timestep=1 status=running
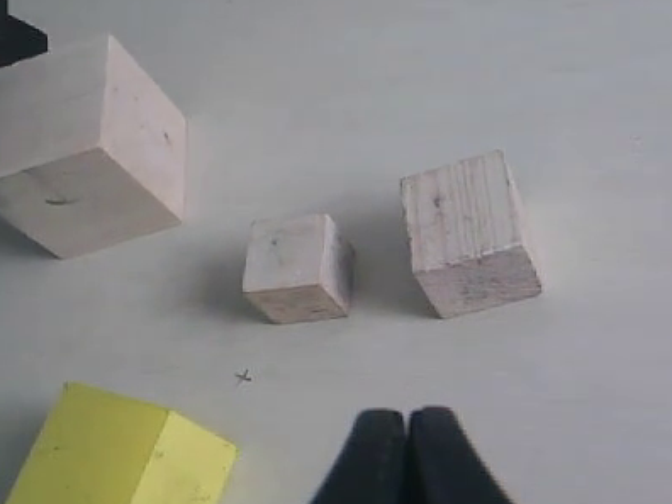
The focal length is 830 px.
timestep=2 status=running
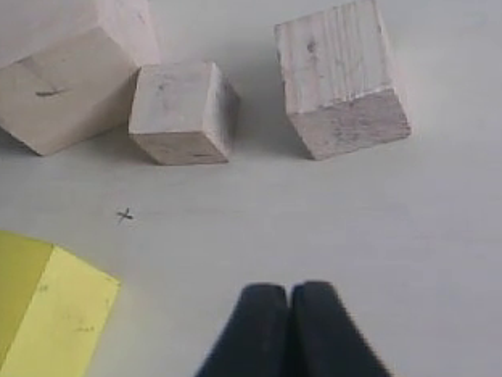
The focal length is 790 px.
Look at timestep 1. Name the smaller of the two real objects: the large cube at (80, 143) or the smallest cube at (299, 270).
The smallest cube.
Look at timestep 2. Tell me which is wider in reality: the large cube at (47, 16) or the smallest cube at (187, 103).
The large cube.
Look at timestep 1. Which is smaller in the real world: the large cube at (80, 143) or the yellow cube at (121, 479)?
The yellow cube.
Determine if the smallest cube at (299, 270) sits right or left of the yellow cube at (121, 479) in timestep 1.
Right.
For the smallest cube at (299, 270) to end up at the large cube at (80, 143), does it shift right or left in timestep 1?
Left.
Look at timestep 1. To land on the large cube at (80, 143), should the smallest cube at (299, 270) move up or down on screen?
Up.
